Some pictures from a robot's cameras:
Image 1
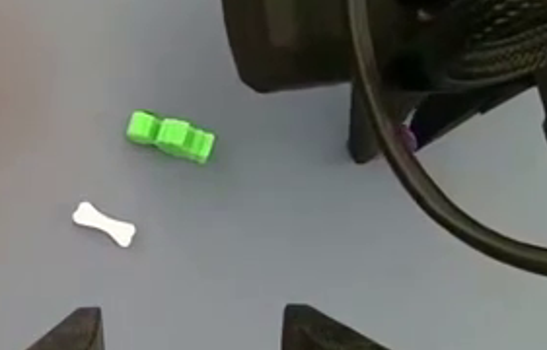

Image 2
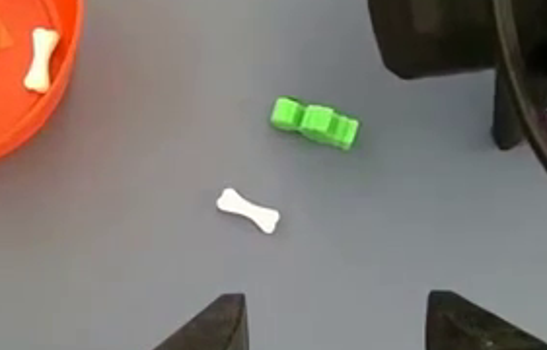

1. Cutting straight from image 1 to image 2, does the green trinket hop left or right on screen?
right
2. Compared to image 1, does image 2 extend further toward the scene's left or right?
left
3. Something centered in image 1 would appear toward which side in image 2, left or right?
right
